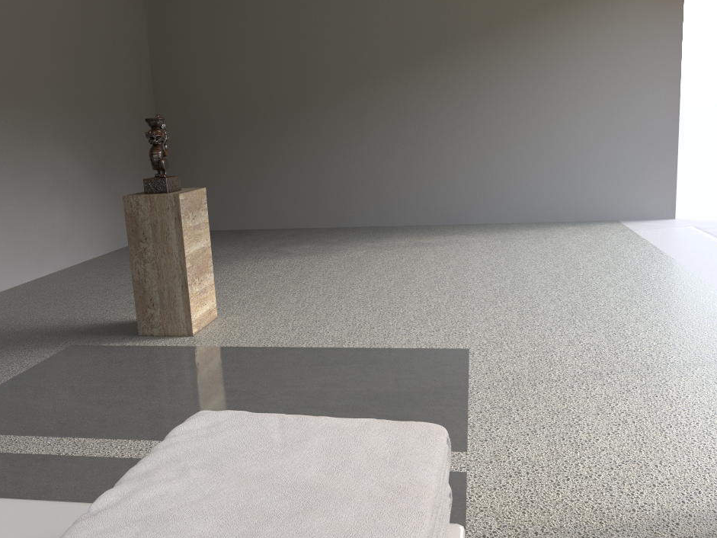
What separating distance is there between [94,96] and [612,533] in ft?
17.6

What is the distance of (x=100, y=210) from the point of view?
573 cm

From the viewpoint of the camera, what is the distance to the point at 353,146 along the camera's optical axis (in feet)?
21.3

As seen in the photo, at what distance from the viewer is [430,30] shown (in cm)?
615

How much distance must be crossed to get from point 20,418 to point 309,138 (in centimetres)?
456

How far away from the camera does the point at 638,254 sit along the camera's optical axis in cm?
471

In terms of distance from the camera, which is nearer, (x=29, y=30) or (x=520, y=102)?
(x=29, y=30)

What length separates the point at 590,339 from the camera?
2.97m

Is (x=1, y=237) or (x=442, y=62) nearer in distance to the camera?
(x=1, y=237)

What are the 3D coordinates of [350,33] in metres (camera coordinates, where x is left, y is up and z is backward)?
(0.07, 2.19, -6.27)

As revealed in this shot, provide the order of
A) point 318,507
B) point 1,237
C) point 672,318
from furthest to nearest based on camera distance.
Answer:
point 1,237 → point 672,318 → point 318,507

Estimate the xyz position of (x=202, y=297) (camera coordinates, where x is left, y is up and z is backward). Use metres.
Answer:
(0.79, -0.14, -3.41)

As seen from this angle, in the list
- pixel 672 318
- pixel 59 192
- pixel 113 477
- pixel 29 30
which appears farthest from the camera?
pixel 59 192

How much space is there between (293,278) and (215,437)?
373 centimetres

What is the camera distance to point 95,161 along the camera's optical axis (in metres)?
5.66

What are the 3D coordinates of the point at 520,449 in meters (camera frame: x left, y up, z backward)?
(-0.48, -0.54, -2.02)

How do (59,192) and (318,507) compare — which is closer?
(318,507)

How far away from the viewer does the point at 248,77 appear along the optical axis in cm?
651

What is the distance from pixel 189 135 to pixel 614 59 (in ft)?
13.3

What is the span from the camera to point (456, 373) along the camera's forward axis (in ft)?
8.70

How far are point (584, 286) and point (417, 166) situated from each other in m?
2.84

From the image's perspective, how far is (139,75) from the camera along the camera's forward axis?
253 inches

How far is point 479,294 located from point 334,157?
10.2ft
